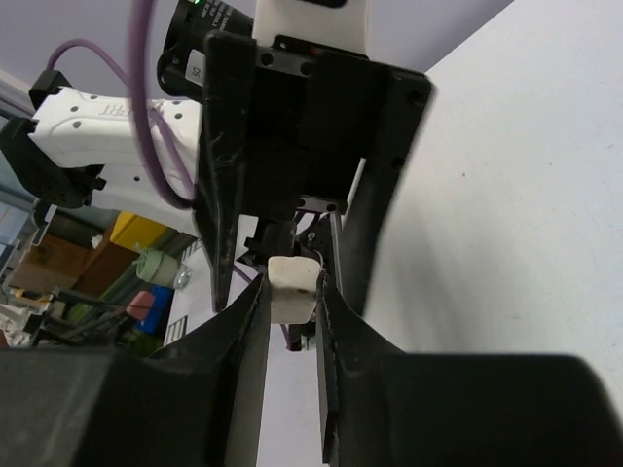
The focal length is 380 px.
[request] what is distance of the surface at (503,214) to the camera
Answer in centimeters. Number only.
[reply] 42.1
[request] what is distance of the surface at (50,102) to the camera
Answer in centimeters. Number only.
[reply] 35.8
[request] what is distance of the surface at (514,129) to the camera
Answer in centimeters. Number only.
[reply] 45.9
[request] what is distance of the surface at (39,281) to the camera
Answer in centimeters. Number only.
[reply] 385.8
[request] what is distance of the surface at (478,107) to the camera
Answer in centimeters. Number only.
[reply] 51.7
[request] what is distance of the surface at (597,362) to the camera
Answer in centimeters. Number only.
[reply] 30.4
